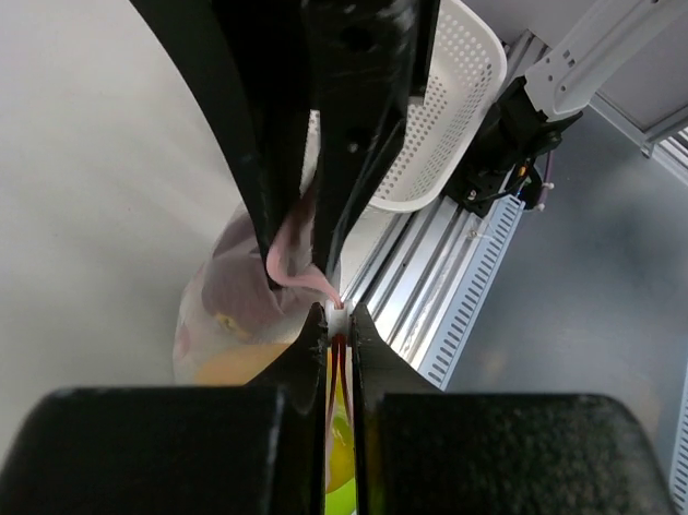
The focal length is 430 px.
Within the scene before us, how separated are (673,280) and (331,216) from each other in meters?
0.75

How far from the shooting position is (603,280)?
62.1 centimetres

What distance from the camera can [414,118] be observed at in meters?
0.59

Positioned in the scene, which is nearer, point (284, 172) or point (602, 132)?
point (284, 172)

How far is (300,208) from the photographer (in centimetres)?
16.3

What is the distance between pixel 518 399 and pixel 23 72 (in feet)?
1.87

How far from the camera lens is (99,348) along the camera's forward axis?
1.270 ft

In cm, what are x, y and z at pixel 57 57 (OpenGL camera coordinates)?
(-30.8, 21.6, -45.8)

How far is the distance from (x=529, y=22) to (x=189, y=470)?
887 millimetres

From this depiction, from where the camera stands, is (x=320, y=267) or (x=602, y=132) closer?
(x=320, y=267)

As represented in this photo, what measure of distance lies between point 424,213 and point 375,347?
0.46m

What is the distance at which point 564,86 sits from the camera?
441mm

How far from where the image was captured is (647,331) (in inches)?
24.41

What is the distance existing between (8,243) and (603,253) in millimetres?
742

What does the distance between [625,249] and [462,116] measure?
0.34 metres

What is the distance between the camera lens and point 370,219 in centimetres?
52.1

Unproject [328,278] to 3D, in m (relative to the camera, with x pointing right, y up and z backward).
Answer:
(-0.006, -0.008, -0.167)

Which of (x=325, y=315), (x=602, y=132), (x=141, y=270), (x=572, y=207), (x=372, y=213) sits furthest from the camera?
(x=602, y=132)

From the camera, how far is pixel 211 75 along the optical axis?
0.363 ft

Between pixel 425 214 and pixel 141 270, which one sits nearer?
pixel 141 270

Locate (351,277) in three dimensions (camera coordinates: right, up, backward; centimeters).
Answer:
(0.8, -2.3, -48.9)

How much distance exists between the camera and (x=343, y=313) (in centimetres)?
13.6

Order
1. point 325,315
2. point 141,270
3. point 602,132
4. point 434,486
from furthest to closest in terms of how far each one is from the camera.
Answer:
point 602,132, point 141,270, point 325,315, point 434,486
